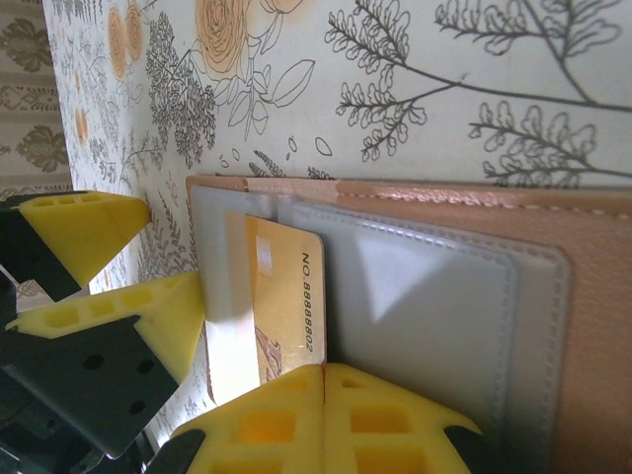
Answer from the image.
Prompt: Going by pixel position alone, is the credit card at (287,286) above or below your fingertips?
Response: Above.

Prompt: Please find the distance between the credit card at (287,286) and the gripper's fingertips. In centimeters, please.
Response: About 2.7 centimeters.

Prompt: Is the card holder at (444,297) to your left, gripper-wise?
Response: No.

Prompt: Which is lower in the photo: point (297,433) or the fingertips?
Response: Point (297,433).

